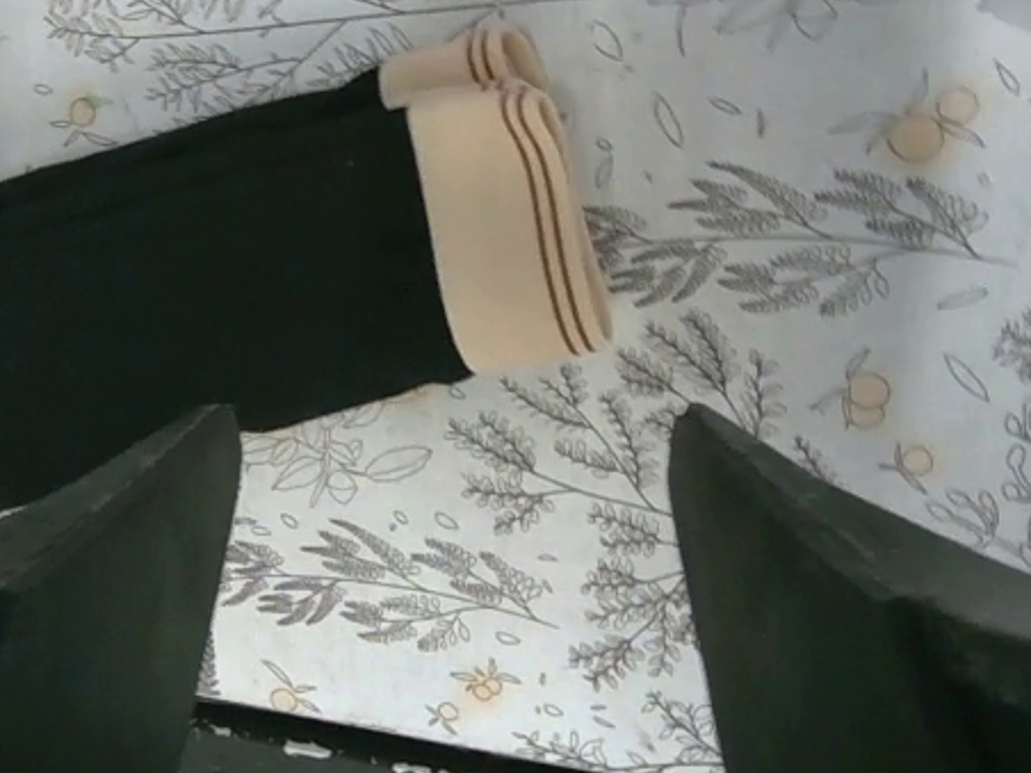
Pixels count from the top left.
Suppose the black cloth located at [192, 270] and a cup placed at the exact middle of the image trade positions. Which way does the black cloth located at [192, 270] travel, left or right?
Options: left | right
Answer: right
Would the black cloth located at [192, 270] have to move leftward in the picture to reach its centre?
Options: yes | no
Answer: no
